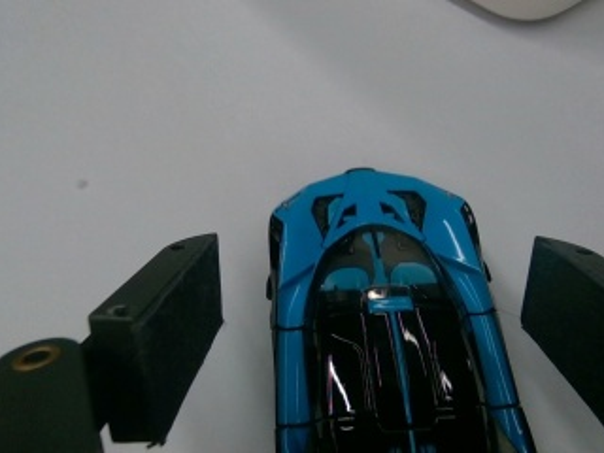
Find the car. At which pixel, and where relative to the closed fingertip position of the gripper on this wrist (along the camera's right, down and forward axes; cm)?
(395,331), offset (0.7, 2.1, -0.7)

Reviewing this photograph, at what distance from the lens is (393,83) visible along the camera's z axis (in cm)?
19.6

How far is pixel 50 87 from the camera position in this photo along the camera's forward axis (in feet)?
0.696

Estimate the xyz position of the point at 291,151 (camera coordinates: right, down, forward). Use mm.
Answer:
(-4, -32, 178)

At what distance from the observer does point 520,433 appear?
9.7 cm

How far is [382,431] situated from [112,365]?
2.40 inches

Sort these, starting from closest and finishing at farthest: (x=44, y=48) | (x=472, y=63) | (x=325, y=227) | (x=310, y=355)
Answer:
(x=310, y=355) < (x=325, y=227) < (x=472, y=63) < (x=44, y=48)

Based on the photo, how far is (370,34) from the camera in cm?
21.6

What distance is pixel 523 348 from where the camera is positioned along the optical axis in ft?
0.418

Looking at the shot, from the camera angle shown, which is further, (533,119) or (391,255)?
(533,119)

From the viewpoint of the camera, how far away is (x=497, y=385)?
0.102 m

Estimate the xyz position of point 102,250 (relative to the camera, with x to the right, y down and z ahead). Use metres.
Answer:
(-0.075, 0.009, 0.160)

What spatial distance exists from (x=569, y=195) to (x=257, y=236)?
0.124 m

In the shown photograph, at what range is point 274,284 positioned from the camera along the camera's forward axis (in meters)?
0.123

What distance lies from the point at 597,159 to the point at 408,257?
0.357 ft

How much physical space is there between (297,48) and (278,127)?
57 mm

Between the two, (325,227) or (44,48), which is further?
(44,48)

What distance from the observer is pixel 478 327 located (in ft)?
0.358
